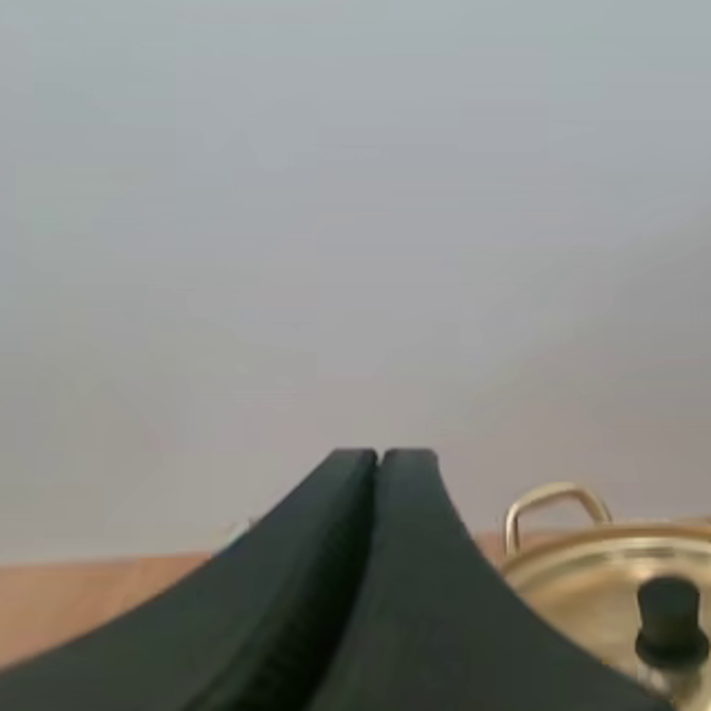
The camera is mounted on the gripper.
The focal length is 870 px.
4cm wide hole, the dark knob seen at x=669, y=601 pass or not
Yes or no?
yes

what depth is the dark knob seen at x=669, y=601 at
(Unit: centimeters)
~31.0cm

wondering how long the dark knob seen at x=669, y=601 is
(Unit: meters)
~0.031m

